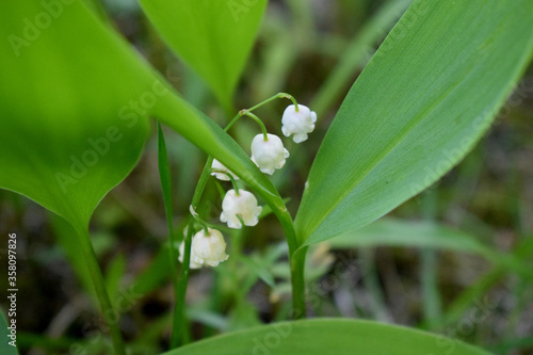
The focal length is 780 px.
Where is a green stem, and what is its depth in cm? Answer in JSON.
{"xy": [279, 214], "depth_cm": 14.5}
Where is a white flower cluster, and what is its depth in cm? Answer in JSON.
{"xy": [243, 198], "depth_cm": 15.4}
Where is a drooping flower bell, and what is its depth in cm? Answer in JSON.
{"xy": [240, 209], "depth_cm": 15.4}
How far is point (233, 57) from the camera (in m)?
0.195
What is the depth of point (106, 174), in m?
0.144
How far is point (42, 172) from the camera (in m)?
0.142
